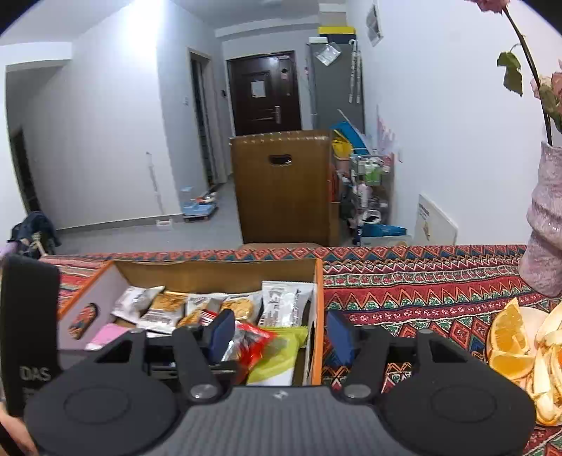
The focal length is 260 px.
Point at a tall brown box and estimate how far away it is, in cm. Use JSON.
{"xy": [281, 189], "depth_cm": 98.6}
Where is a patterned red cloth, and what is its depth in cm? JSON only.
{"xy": [420, 288], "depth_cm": 34.1}
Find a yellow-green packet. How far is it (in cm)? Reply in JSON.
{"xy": [277, 357], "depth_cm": 24.7}
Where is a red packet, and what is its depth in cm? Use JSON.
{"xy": [255, 342], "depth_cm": 25.2}
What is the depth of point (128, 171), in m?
2.43
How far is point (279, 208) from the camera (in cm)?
101.7
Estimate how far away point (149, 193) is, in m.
2.56
